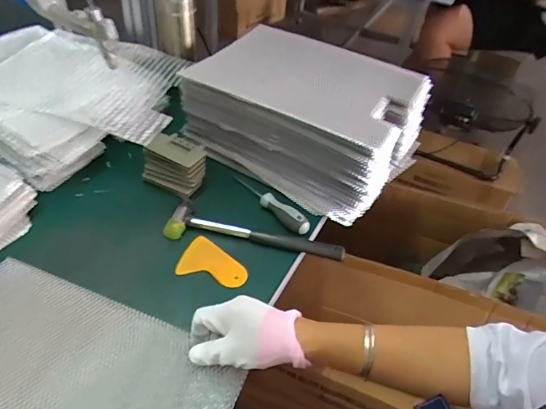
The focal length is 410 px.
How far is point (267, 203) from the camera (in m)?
0.606
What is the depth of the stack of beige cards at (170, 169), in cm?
62.9
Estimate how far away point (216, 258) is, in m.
0.543
